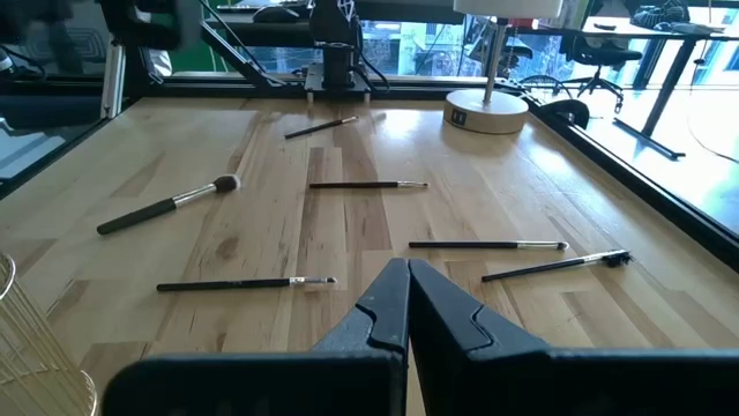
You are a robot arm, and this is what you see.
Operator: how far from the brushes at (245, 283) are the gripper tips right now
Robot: Distance is 23.2cm.
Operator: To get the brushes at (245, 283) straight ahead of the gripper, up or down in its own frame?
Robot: It's down in the gripper's frame.
